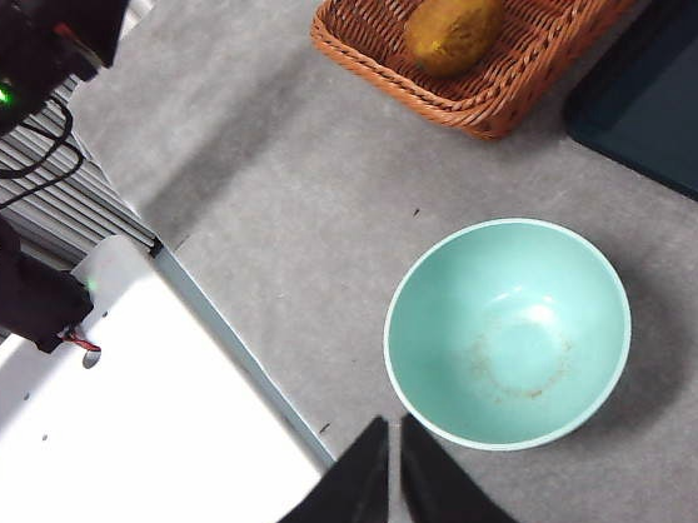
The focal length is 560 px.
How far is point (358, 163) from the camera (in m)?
0.433
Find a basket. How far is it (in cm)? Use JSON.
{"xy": [483, 103], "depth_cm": 32.6}
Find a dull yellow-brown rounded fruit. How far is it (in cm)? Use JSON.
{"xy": [449, 34], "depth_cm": 38.2}
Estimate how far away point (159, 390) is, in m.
0.415
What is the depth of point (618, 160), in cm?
34.6
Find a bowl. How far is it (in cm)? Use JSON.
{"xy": [508, 325], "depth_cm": 32.8}
